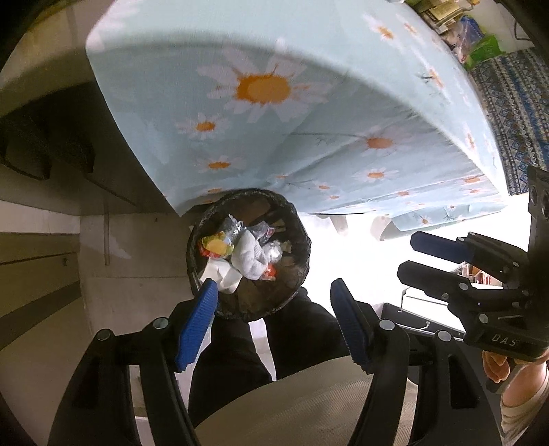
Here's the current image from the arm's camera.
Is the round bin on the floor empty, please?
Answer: No, there is some rubbish inside it, including crumpled white material and wrappers.
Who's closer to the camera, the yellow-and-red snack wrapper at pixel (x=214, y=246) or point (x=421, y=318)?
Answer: the yellow-and-red snack wrapper at pixel (x=214, y=246)
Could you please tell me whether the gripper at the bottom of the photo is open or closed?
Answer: The gripper is open, with a gap between its two blue-tipped fingers.
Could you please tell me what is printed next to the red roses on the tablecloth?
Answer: The flowers printed on the tablecloth are actually white daisies with orange-yellow centres, not red roses.
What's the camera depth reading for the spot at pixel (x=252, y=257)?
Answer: 0.43 m
